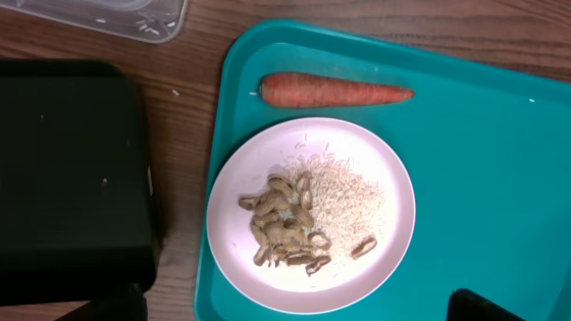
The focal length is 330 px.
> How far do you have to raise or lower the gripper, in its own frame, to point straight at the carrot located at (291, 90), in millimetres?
up: 25
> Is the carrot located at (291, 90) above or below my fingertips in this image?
above
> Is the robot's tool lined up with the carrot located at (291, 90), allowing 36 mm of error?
yes
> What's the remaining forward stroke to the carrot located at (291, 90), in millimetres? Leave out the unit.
190
